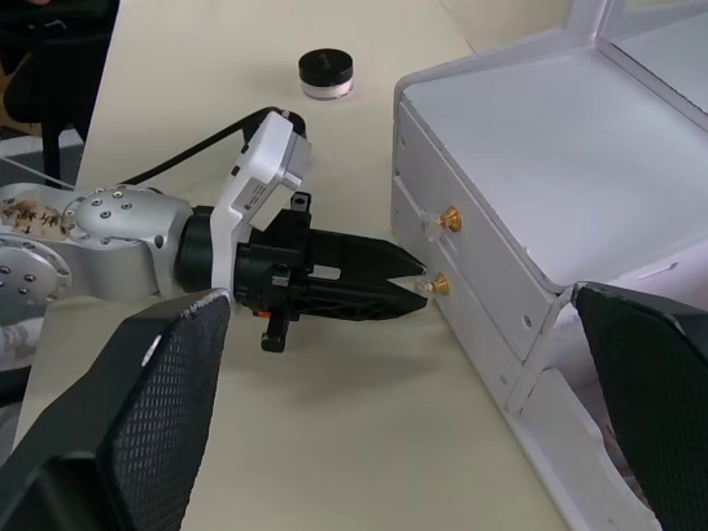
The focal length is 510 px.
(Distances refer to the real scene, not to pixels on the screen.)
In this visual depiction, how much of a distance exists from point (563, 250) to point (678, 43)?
0.193 meters

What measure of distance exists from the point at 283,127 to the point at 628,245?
163 millimetres

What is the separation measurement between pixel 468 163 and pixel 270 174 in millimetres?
95

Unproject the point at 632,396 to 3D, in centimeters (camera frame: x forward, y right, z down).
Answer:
(8.2, 4.5, 2.1)

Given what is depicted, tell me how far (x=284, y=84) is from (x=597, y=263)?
0.402 meters

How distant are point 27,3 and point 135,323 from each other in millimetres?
1053

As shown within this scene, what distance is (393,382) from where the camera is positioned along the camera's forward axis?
0.305m

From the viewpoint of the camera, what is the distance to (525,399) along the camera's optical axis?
0.904 feet

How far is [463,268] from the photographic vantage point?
27.8cm

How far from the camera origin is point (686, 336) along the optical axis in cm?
7.0

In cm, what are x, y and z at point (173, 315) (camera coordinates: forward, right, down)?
(7.6, -2.7, 0.7)

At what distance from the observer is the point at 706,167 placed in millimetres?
237

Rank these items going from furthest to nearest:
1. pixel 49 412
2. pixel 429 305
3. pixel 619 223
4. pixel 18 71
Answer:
1. pixel 18 71
2. pixel 429 305
3. pixel 619 223
4. pixel 49 412

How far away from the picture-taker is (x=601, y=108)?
0.272 meters

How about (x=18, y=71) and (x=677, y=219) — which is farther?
(x=18, y=71)

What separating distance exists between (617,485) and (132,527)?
0.695 ft

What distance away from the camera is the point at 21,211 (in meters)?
0.261

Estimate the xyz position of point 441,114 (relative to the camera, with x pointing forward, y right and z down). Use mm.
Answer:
(273, 47, -81)

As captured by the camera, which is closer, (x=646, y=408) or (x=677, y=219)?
(x=646, y=408)

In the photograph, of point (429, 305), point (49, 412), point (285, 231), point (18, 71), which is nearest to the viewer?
point (49, 412)

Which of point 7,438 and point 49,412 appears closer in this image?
point 49,412

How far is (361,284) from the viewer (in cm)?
27.4

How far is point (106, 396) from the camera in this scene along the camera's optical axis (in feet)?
0.200
